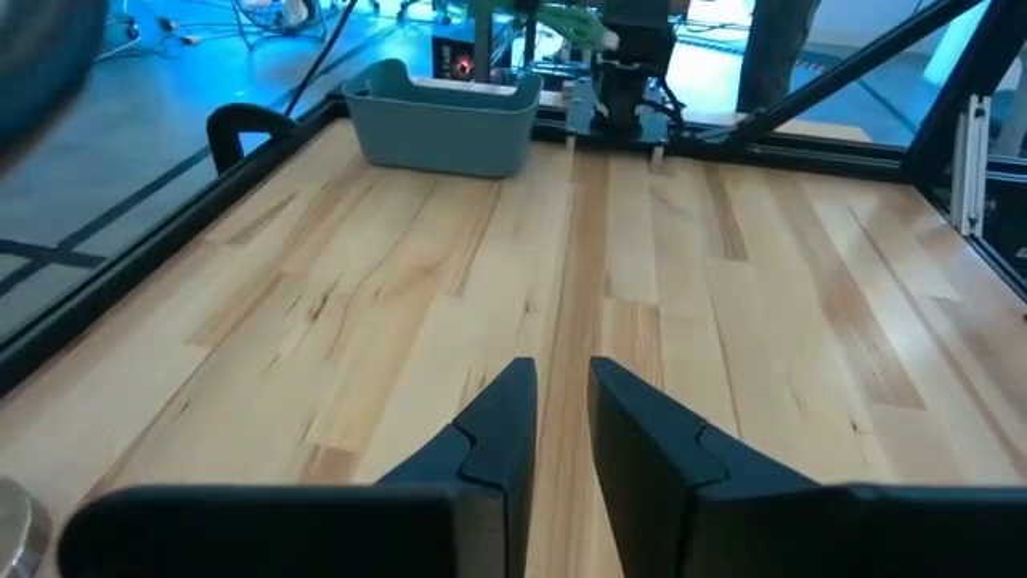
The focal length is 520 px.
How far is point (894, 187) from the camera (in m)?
0.628
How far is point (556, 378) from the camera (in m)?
0.360
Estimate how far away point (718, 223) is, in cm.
53.4
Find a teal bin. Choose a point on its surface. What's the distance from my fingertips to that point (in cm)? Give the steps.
Where the fingertips would meet: at (565, 385), depth ≈ 11.0 cm
Teal bin: at (429, 129), depth ≈ 55.5 cm
Forward = object depth − fingertip depth = 55.5 − 11.0 = 44.5 cm
Right of the fingertips ≈ -10.4 cm
Down from the fingertips ≈ -19.5 cm
Distance = √(forward² + right² + down²) = √(44.5² + (-10.4)² + (-19.5)²) = 49.7 cm
